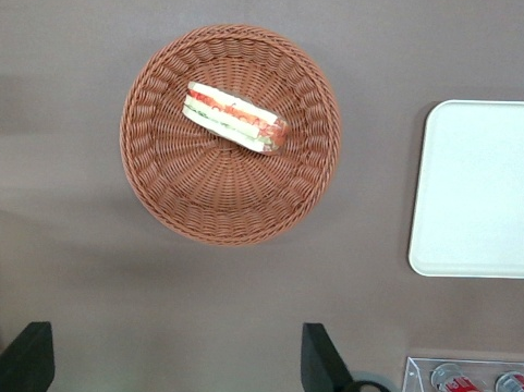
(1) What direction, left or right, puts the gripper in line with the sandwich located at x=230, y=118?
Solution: Right
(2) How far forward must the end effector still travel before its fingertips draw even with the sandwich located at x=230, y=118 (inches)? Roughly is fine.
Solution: 15 in
